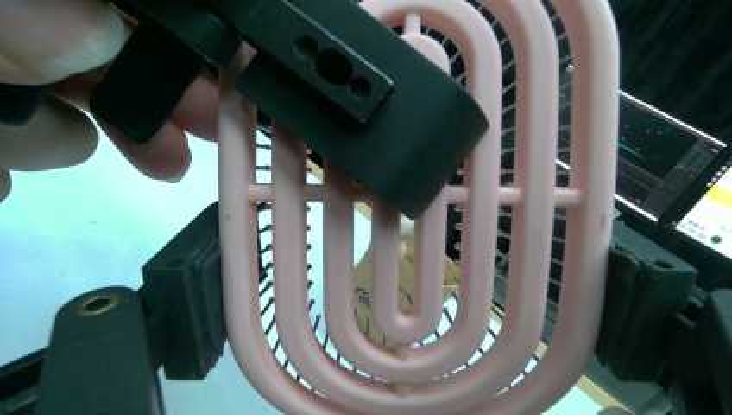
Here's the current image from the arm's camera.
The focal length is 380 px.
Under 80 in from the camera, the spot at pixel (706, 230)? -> yes
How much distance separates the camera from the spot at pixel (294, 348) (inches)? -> about 2.8 in
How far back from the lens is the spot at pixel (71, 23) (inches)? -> about 2.4 in
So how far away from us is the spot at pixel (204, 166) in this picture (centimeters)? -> about 41.2 cm
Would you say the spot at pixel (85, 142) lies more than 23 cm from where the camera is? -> no
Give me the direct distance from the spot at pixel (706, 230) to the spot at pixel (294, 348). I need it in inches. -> about 67.5 in
